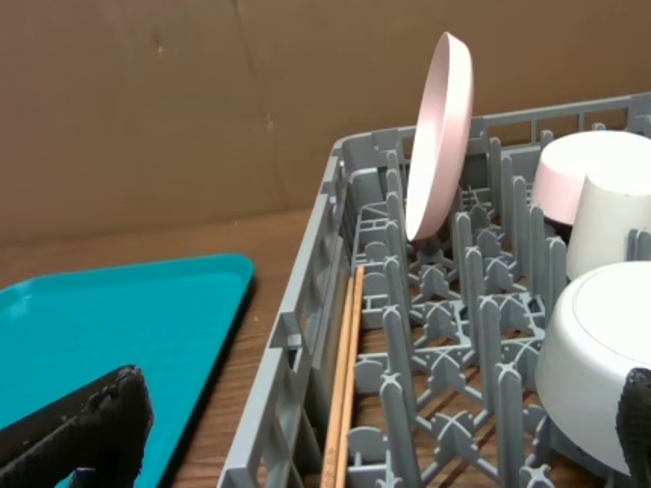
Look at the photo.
[INFO] the thin wooden stick near (358, 293) from gripper fingertips: 31.9 centimetres
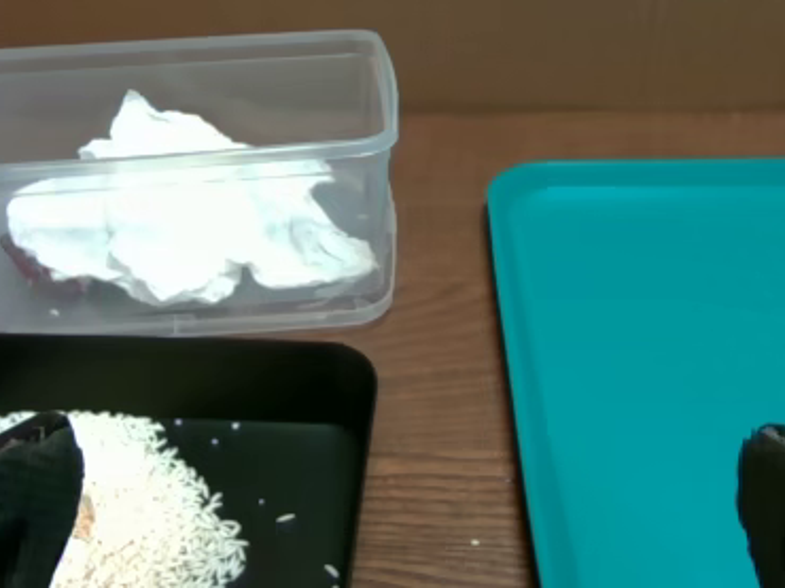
[INFO] the teal tray near (739, 294) from gripper fingertips: 34.4 centimetres
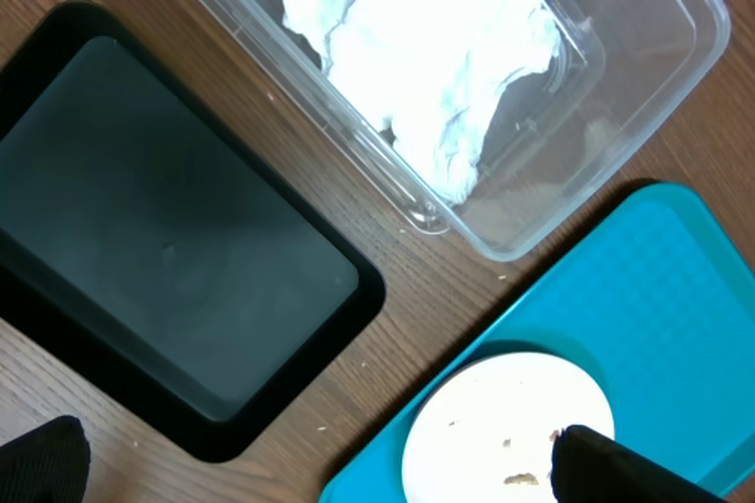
[INFO] the teal tray near (649, 307) from gripper fingertips: 42.6 centimetres
